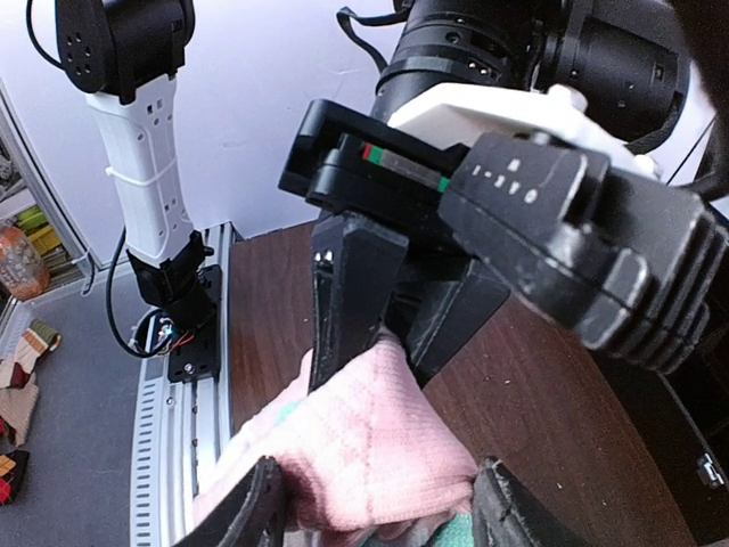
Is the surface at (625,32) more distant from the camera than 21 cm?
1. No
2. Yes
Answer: 1
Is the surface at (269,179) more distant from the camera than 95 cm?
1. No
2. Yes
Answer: 1
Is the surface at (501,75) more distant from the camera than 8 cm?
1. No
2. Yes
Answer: 2
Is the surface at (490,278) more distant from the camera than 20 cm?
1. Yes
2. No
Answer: 2
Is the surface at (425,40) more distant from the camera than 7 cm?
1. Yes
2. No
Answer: 1
